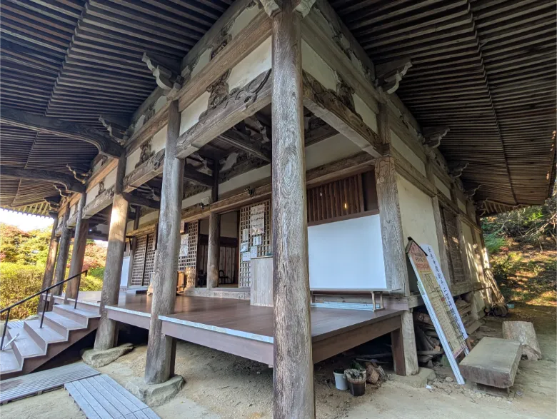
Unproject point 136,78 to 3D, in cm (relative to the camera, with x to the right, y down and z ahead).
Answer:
(-214, -198, 399)

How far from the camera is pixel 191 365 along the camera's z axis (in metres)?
3.75

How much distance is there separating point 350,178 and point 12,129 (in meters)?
5.99

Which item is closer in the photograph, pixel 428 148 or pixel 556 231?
pixel 428 148

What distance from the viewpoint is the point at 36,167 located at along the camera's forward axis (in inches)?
248

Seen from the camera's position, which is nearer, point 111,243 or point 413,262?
point 413,262

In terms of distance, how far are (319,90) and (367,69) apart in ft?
5.30

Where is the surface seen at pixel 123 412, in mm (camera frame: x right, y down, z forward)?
(-1485, 1954, 2545)

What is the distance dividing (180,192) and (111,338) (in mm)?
2912

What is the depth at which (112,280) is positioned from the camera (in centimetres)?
455

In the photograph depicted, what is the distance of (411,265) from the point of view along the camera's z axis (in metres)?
3.71

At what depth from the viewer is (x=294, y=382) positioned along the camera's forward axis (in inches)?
66.7

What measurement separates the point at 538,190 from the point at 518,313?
3.85m

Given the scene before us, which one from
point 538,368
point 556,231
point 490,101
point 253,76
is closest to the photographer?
point 253,76

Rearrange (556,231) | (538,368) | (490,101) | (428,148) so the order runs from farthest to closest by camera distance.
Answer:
(556,231), (428,148), (490,101), (538,368)

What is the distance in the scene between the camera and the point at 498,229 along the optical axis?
1477cm

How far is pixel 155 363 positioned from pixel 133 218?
7964 mm

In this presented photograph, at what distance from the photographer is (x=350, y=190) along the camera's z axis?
14.1 ft

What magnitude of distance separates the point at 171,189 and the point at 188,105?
47.3 inches

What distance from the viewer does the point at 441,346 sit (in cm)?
362

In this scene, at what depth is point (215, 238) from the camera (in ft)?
19.8

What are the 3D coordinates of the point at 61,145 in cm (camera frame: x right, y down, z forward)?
(-457, -133, 557)

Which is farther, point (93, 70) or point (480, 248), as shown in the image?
point (480, 248)
